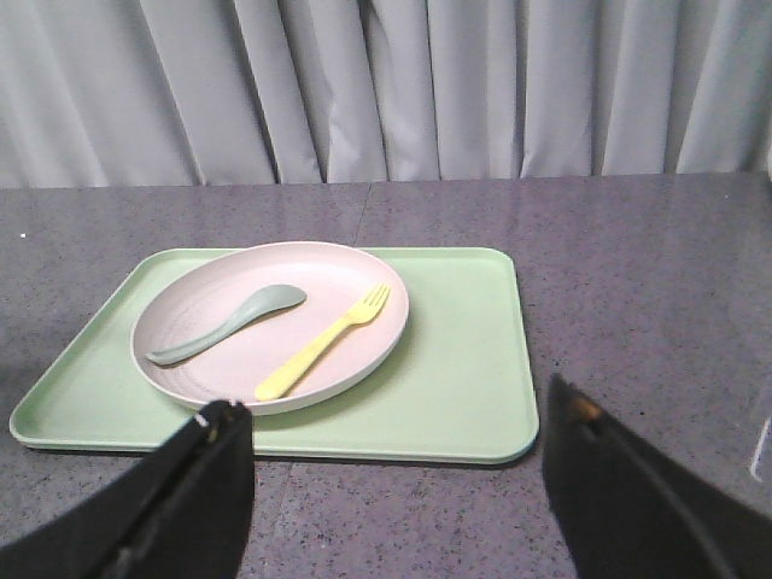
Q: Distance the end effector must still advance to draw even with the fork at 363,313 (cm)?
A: It's 37.5 cm.
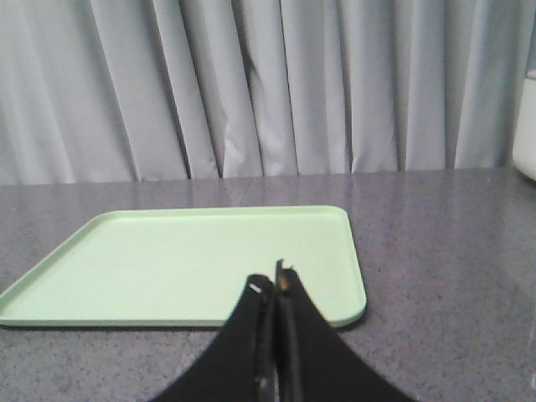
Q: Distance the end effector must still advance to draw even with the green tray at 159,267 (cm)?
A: It's 32.3 cm.
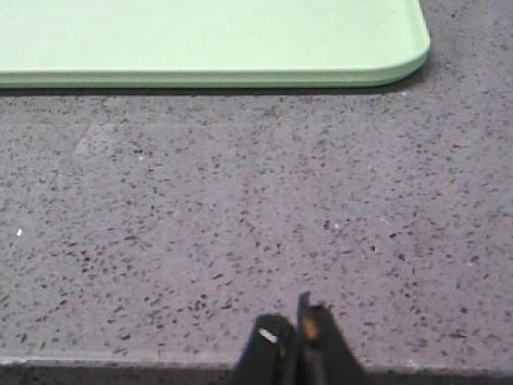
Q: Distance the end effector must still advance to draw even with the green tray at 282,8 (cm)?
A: It's 31.6 cm.
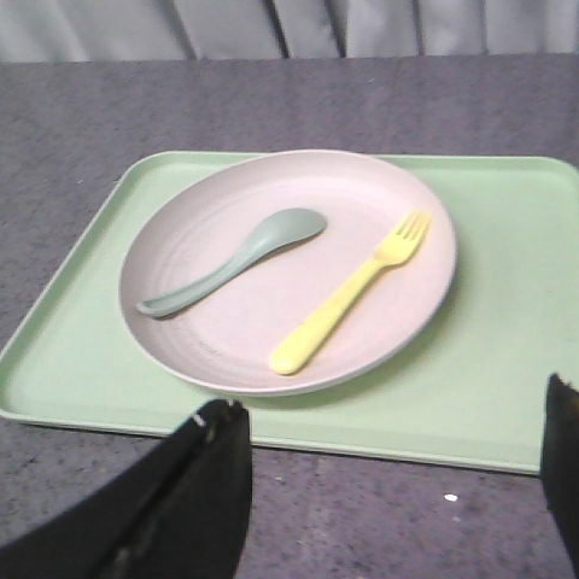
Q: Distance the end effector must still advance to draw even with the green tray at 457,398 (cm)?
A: It's 19.8 cm.
